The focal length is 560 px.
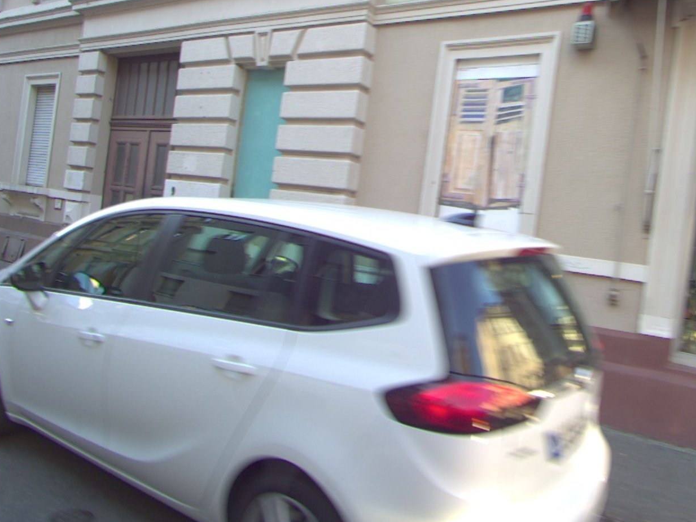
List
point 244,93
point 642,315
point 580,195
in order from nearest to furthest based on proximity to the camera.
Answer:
1. point 642,315
2. point 580,195
3. point 244,93

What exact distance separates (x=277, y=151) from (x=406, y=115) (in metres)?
2.09

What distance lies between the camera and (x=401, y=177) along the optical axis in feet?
21.3

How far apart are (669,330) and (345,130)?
4161mm

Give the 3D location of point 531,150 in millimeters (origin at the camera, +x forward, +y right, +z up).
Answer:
(5564, 1898, 1099)

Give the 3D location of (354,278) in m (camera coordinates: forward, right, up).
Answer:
(2.20, 0.03, -0.07)

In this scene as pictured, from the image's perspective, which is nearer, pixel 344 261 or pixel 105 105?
pixel 344 261

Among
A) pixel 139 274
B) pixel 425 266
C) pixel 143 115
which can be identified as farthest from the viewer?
pixel 143 115

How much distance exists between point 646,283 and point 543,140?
1.67 m

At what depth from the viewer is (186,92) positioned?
345 inches

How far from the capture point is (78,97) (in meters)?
10.7

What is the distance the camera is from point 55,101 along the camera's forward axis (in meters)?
11.5

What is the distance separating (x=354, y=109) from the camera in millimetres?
6695

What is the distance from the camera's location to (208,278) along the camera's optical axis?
2871 millimetres

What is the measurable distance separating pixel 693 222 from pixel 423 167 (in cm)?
286

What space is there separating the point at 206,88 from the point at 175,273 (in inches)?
243

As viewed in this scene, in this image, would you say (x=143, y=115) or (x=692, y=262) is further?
(x=143, y=115)

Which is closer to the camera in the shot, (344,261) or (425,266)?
(425,266)

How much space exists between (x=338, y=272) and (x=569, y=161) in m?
3.87

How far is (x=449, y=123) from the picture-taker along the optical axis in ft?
20.3

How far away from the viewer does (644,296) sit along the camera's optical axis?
4.83 meters

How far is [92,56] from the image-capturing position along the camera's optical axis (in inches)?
407

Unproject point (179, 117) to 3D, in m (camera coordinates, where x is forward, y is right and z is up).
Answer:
(8.75, -2.50, 2.10)
